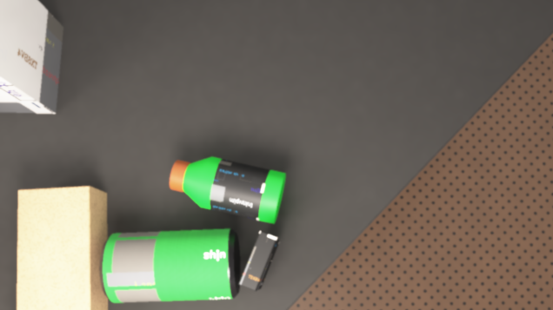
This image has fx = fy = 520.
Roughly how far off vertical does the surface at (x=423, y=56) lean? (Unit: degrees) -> 90
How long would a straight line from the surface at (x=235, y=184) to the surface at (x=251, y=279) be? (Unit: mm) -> 92
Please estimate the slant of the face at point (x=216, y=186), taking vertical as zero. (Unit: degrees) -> 78
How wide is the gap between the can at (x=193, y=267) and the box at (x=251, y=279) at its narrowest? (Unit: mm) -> 5
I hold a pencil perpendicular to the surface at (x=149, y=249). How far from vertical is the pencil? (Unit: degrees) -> 27
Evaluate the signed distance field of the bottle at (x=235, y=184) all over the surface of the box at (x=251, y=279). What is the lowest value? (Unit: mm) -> 12
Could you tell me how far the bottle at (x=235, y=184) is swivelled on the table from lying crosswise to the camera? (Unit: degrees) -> 13
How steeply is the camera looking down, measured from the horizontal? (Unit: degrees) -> 77
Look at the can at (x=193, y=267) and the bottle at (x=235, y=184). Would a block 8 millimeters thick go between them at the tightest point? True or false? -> True.
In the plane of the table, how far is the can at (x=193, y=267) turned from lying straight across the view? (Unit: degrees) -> 2
